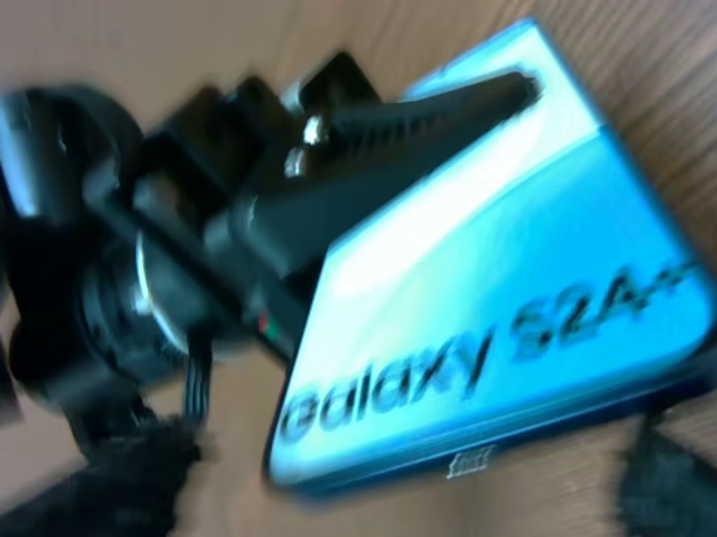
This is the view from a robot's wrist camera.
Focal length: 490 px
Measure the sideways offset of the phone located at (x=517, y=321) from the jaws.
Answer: right by 0.016 m
